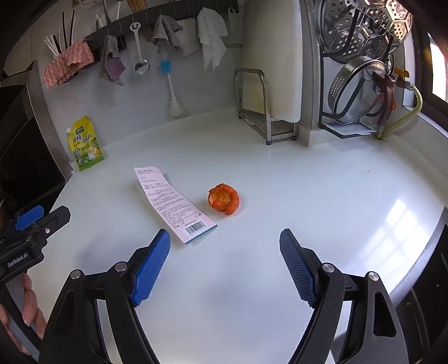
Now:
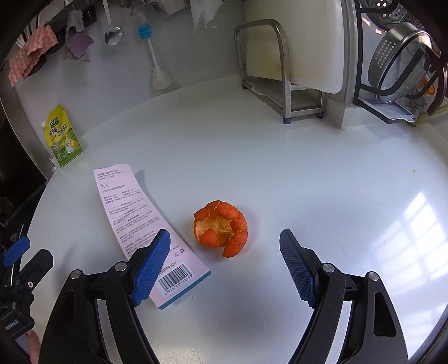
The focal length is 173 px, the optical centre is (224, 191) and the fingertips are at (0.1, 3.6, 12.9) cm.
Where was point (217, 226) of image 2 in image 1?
[222, 197]
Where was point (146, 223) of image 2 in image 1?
[175, 201]
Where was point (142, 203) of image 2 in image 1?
[170, 190]
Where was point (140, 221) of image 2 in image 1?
[171, 200]
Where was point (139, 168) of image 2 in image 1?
[165, 171]
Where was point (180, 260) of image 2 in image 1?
[199, 219]
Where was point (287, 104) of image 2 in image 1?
[268, 130]
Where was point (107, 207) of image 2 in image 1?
[146, 191]
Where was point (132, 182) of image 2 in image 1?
[162, 179]
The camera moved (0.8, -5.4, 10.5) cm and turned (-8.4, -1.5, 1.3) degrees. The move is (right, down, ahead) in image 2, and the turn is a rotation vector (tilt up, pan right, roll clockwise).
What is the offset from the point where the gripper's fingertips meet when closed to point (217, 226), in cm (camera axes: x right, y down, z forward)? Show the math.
Same point in image 1: (222, 197)
Lens distortion: small
Corrected for the turn = (222, 197) rotated by (8.4, 1.5, -1.3) degrees = (226, 172)
Disparity in y = 172 - 226 = -54 px
Pixels from centre = 172 - 191 = -19 px
Depth = (focal length · move down - pixels from centre · move ahead) / disparity = (173 · (-5.4) - (-19) · 10.5) / (-54) = (-934.2 - (-199.5)) / (-54) = -734.7 / (-54) = 13.6 cm
Right of the camera = (x - centre x) · depth / focal length = (217 - 224) · 13.6 / 173 = -0.6 cm
Down from the camera = (y - centre y) · depth / focal length = (226 - 191) · 13.6 / 173 = 2.8 cm
Offset = (right, down, depth) - fingertips = (-0.6, 2.8, 13.6) - (0.1, 3.6, 12.9) = (-0.7, -0.8, 0.7) cm
Between the fingers? maybe
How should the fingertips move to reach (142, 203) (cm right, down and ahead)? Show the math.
Same point in image 1: (170, 190)
Lens distortion: small
Corrected for the turn = (170, 190) rotated by (8.4, 1.5, -1.3) degrees = (174, 166)
Disparity in y = 166 - 203 = -37 px
Pixels from centre = 166 - 191 = -25 px
Depth = (focal length · move down - pixels from centre · move ahead) / disparity = (173 · (-5.4) - (-25) · 10.5) / (-37) = (-934.2 - (-262.5)) / (-37) = -671.7 / (-37) = 18.2 cm
Right of the camera ≈ -9.4 cm
Down from the camera ≈ 1.4 cm
Offset = (right, down, depth) - fingertips = (-9.4, 1.4, 18.2) - (0.1, 3.6, 12.9) = (-9.5, -2.2, 5.3) cm
Between the fingers? no
